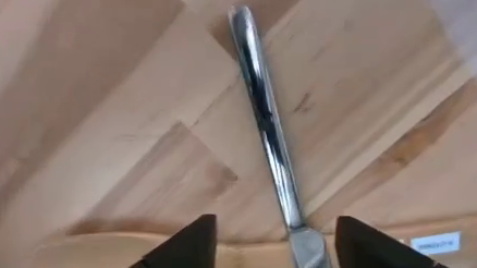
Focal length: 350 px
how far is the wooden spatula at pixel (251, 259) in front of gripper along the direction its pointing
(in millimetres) 82 millimetres
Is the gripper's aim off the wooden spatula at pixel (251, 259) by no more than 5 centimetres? nope
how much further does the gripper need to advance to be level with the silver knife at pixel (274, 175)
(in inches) 3.4 inches
